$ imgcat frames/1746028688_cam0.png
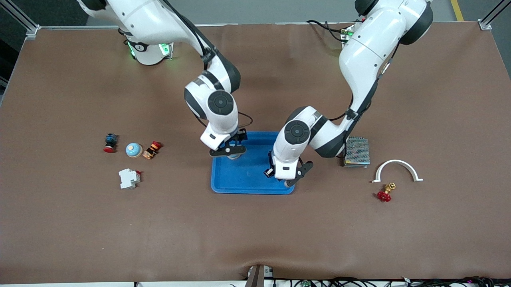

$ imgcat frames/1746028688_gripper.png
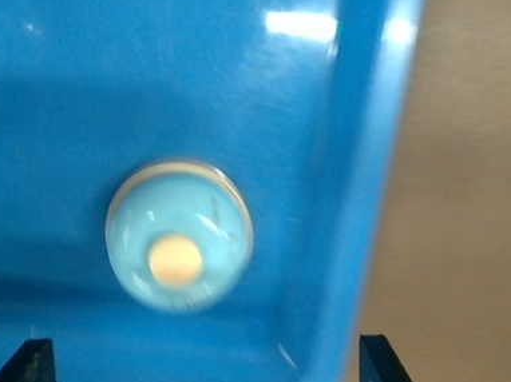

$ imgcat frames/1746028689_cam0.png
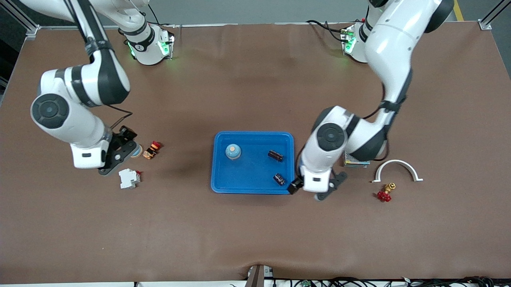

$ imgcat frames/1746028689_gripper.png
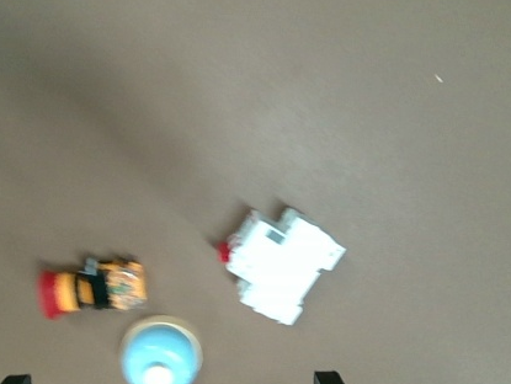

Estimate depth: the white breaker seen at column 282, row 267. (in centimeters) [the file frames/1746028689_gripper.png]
35.3 cm or so.
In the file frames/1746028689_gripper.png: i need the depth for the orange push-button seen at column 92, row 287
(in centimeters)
34.5 cm or so.
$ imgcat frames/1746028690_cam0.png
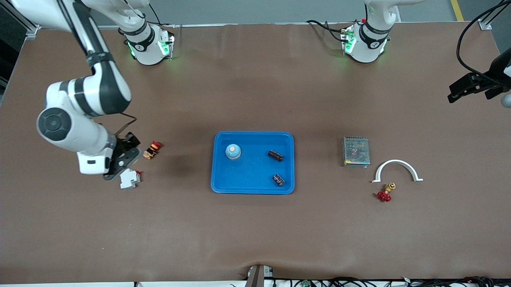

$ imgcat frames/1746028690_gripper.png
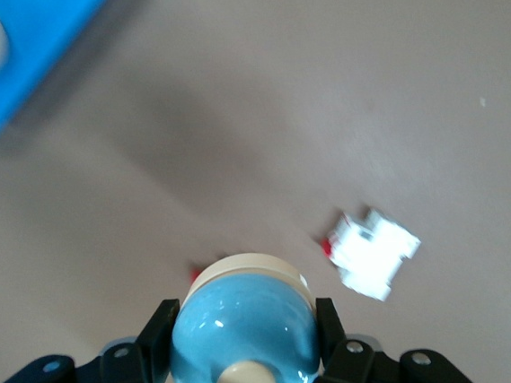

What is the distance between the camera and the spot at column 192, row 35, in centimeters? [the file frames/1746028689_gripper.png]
Depth: 34.6 cm.
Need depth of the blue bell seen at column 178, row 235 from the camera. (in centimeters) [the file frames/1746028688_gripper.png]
20.6 cm, roughly.
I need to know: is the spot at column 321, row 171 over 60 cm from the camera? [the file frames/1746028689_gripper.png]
no
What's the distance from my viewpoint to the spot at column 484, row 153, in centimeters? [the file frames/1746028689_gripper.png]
Roughly 39.1 cm from the viewpoint.
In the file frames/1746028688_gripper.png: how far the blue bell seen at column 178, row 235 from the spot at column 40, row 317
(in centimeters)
Straight line: 9.5 cm.
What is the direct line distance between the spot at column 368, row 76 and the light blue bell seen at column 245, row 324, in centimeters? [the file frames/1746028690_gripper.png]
Best guess: 28.0 cm.
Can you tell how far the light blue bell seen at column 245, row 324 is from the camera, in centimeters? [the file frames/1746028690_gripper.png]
That's 12.0 cm.
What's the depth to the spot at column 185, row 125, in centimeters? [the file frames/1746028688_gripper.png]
23.3 cm, roughly.
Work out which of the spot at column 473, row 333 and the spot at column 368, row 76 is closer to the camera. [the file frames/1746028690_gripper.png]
The spot at column 368, row 76 is closer.
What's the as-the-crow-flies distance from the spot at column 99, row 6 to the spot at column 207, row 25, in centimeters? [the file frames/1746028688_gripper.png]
Looks like 4.7 cm.
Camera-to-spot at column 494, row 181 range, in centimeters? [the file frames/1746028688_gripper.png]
Estimated at 25.6 cm.
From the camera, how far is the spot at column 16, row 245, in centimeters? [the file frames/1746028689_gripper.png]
Roughly 36.0 cm from the viewpoint.
